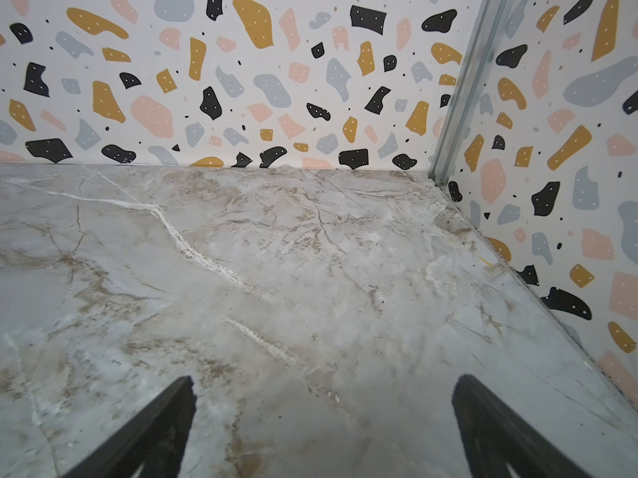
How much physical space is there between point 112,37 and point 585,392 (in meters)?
0.625

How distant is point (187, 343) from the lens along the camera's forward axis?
0.210 m

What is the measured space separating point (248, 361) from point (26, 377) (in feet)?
0.474

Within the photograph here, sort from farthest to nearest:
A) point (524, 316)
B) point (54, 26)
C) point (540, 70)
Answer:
point (54, 26) > point (540, 70) > point (524, 316)

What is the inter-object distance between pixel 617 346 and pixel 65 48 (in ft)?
2.384

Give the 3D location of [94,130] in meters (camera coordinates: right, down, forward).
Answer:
(-0.352, -0.161, 0.430)

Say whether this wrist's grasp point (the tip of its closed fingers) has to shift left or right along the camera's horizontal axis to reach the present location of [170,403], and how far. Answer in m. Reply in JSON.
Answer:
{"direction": "left", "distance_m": 0.045}

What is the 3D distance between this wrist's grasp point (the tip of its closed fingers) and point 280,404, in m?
0.106

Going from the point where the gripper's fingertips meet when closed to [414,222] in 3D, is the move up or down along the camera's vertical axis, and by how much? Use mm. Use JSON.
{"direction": "up", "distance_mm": 70}

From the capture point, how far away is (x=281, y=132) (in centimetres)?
45.7

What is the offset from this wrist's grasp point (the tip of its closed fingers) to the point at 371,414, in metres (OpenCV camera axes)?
(0.034, 0.060, 0.086)

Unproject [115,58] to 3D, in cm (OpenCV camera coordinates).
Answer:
(-28.5, -23.7, 38.2)

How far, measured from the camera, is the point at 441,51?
0.410 m

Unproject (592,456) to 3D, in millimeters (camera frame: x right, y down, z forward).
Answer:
(175, 130, 169)

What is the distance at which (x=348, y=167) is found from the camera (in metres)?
0.506

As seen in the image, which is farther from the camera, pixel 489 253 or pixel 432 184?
pixel 432 184

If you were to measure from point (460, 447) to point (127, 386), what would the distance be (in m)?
0.221

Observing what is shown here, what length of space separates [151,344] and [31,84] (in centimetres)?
43.6

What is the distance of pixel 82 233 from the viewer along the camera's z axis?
29.8 centimetres

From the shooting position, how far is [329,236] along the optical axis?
0.320m

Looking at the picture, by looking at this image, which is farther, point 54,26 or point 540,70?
point 54,26

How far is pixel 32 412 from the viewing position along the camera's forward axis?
171 mm

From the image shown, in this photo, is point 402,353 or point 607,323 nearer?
point 402,353

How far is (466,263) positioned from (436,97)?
29.3 cm

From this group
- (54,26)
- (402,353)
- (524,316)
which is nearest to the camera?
(402,353)

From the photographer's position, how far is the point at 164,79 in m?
0.401

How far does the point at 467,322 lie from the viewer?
24.0 cm
